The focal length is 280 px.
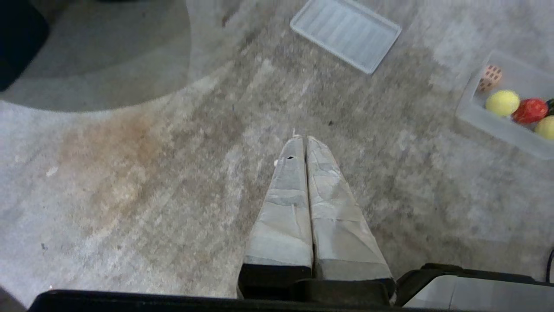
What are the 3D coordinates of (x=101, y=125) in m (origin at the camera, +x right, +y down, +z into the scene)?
(-0.438, -0.086, 0.698)

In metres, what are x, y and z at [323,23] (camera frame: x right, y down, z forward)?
(0.135, -0.390, 0.797)

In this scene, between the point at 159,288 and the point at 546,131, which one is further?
the point at 546,131

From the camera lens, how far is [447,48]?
0.784 meters

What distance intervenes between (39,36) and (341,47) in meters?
0.803

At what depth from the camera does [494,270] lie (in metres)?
0.625

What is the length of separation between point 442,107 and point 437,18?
0.952ft

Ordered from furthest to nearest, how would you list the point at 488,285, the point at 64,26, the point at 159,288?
the point at 64,26 > the point at 159,288 > the point at 488,285

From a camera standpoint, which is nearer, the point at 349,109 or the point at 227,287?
the point at 227,287

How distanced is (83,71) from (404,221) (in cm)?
89.6

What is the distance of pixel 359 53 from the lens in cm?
77.1

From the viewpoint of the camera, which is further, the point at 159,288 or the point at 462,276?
the point at 159,288

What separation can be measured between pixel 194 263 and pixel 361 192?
1.354 feet

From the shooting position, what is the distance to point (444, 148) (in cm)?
70.1

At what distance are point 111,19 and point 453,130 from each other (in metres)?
0.977

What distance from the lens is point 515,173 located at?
687 millimetres

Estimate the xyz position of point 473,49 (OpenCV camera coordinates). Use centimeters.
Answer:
(55.5, -31.4, 78.5)

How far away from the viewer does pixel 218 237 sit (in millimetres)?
630

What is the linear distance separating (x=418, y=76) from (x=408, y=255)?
470 mm

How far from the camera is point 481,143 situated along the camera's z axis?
0.707 m

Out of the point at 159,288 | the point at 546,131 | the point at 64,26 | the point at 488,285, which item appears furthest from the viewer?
the point at 64,26

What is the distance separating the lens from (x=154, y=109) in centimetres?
71.3

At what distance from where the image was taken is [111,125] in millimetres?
699
